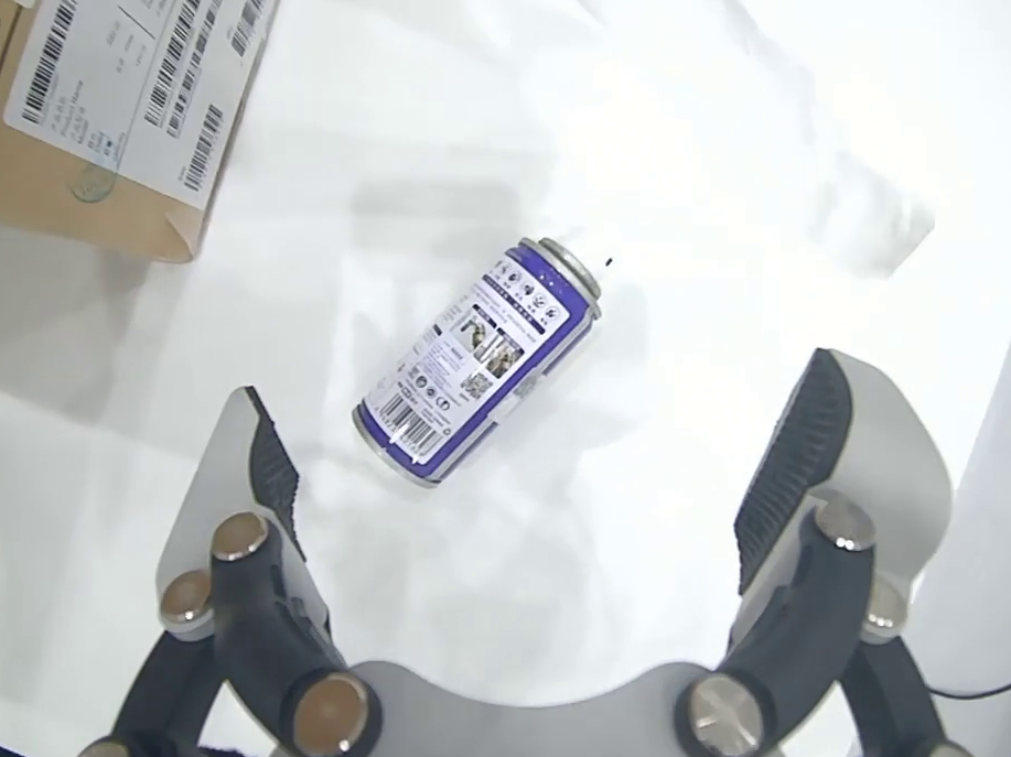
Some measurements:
Judging by the image, how wide do you think the spray can is, in cm? Roughly is fine.
About 4cm.
So how long's the spray can, in cm? Roughly is fine.
About 10cm.
Work out how far the spray can is from the camera's viewpoint. Answer in cm. Roughly is fine.
About 19cm.
